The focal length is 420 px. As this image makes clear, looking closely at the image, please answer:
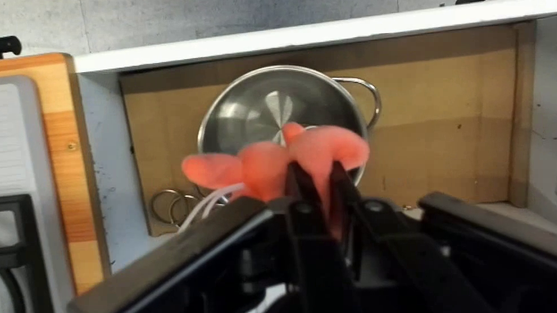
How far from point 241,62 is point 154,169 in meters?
0.12

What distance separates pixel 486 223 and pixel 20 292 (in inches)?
10.76

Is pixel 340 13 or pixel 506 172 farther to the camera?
pixel 340 13

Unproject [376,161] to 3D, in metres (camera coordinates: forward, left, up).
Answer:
(0.359, -0.083, -0.004)

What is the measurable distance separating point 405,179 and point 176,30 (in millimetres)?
605

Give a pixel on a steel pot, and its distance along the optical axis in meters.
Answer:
(253, 106), 0.308 meters

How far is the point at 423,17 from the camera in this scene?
253 mm

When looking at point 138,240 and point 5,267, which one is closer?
point 5,267

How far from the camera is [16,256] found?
0.825 ft

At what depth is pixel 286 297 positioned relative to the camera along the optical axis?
0.08 metres

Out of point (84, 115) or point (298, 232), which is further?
point (84, 115)

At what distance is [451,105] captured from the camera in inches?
13.76

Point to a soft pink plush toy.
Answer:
(264, 169)

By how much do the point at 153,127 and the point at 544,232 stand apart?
0.955 feet

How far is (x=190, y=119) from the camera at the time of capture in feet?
1.12

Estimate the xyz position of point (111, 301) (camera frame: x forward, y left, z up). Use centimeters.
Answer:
(8.7, 3.5, -3.1)

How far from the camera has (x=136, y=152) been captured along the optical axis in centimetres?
34.9

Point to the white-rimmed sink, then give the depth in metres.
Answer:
[286,41], 0.256 metres

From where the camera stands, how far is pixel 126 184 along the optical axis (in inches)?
12.94

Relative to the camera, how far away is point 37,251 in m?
0.26
